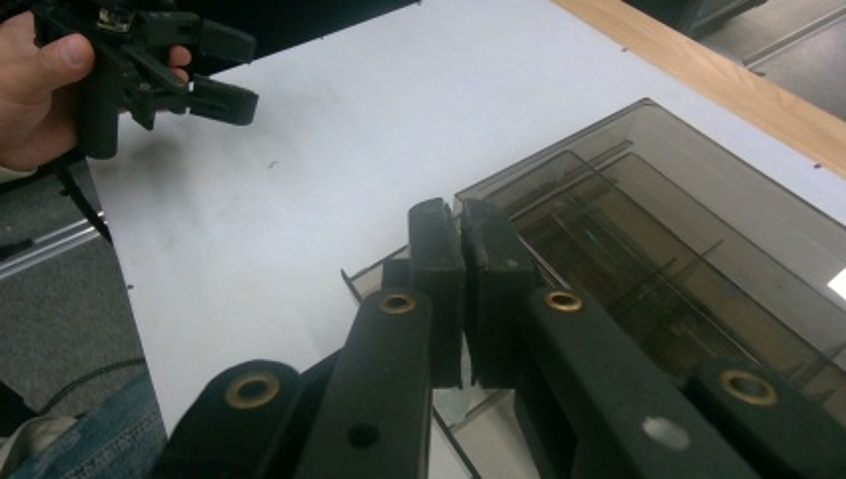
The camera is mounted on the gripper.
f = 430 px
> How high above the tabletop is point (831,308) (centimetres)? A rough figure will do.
about 6 cm
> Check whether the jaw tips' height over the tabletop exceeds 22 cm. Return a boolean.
false
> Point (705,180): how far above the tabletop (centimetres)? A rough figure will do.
about 8 cm
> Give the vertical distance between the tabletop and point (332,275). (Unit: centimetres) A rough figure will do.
about 0 cm
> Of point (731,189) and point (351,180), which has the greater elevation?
point (731,189)
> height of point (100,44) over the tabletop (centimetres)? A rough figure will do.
about 12 cm
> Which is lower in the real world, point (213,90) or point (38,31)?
point (213,90)
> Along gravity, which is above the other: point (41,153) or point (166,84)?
point (166,84)
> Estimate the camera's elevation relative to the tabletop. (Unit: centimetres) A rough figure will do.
about 26 cm
